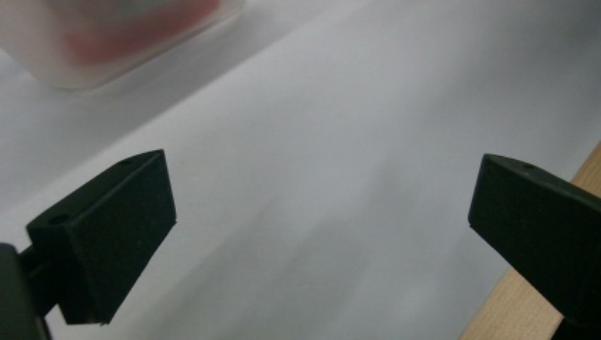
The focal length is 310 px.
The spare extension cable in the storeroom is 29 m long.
**Say the depth of the spot at (451, 129).**
about 16.4 centimeters

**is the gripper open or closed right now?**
It's open

**Seen from the camera, which is farther off, the spot at (112, 145) or the spot at (291, 282)?**
the spot at (112, 145)

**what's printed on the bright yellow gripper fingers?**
The fingers are black, with no visible print

**Is it the spot at (425, 257) or the tub at pixel (107, 43) that's farther from the camera?**
the tub at pixel (107, 43)

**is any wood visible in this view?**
Yes, there's a strip of light wood at the lower right.

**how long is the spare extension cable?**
29 m

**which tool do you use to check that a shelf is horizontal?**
A spirit level

